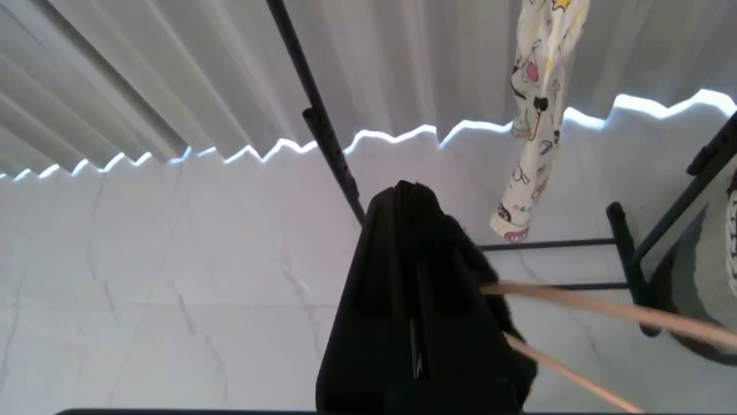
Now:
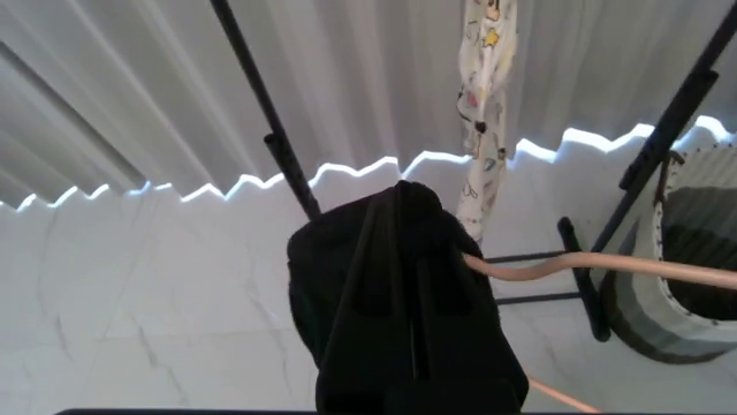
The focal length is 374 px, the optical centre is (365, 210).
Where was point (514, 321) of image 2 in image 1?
[552, 309]
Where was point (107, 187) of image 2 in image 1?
[151, 155]
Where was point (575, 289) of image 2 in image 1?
[622, 280]
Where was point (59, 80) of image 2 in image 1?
[105, 49]
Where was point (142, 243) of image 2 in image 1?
[182, 212]
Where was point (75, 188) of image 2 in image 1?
[122, 154]
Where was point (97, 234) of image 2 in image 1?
[141, 201]
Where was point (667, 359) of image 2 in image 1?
[727, 360]
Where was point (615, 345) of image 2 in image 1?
[665, 341]
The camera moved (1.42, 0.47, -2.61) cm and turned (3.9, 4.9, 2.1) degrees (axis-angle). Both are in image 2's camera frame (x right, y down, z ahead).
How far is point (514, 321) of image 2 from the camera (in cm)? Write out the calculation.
Same point in image 1: (552, 309)
Lens distortion: small
Without the rotation = (552, 309) rotated by (-3.9, -4.9, -2.1) degrees = (521, 326)
Disparity in x = 521 − 514 = 7 px, too small to triangulate
Depth ≈ 109.5 cm
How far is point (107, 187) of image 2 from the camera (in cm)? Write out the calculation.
Same point in image 1: (151, 155)
Lens distortion: small
Without the rotation = (151, 155) rotated by (-3.9, -4.9, -2.1) degrees = (106, 187)
Disparity in x = 106 − 107 = -1 px, too small to triangulate
Depth ≈ 162.4 cm
